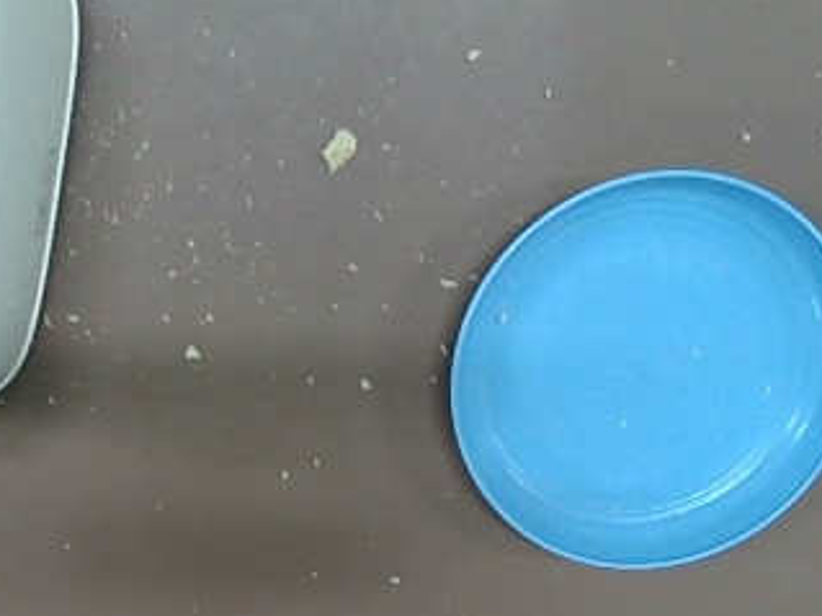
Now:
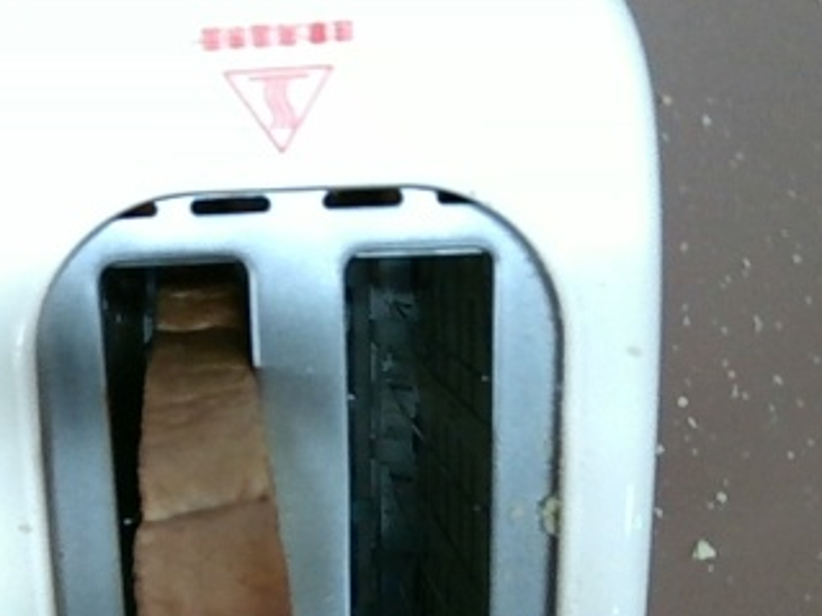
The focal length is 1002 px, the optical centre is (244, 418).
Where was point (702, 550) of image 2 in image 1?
[189, 350]
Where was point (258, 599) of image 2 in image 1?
out of view
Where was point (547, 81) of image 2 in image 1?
out of view
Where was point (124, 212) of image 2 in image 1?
out of view
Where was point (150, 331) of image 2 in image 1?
out of view
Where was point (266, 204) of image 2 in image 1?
out of view
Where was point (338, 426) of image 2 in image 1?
out of view
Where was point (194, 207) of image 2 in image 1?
out of view
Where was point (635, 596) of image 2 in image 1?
out of view
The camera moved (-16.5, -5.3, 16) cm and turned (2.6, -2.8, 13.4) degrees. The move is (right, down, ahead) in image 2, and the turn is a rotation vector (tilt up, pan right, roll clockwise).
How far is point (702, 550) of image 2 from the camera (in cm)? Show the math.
Same point in image 1: (189, 350)
Lens distortion: small
Without the rotation = (189, 350) rotated by (-2.6, 2.8, -13.4) degrees = (229, 404)
Shift in x = 229 - 702 = -473 px
Pixels from centre = 229 - 244 = -15 px
Depth = (focal length * move right - pixels from centre * move ahead) / shift = (1002 * (-16.5) - (-15) * 16) / (-473) = (-16533 - (-240)) / (-473) = -16293 / (-473) = 34.4 cm
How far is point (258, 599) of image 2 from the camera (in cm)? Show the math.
Same point in image 1: out of view, so can't triangulate
Depth: about 12.3 cm
